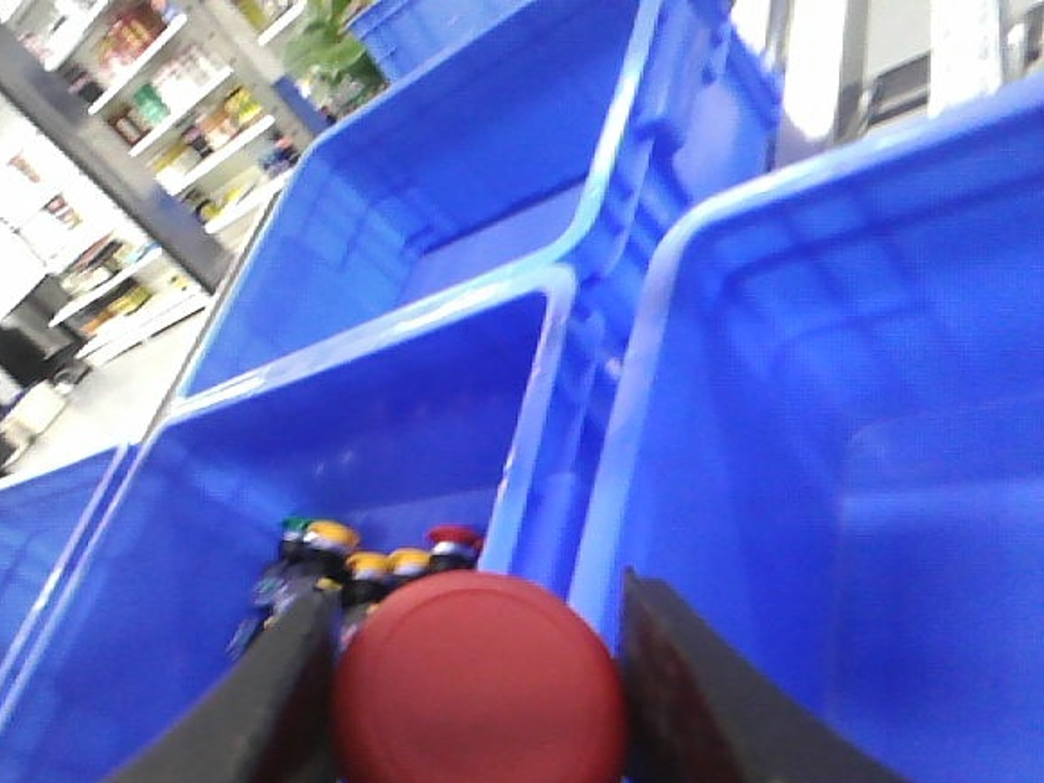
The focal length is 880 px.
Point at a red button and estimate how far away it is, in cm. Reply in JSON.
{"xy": [480, 715], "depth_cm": 10.6}
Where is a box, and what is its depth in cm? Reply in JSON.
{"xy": [829, 467], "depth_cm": 43.8}
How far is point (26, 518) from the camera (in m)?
0.988
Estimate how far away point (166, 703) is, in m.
0.654
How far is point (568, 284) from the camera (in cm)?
41.4
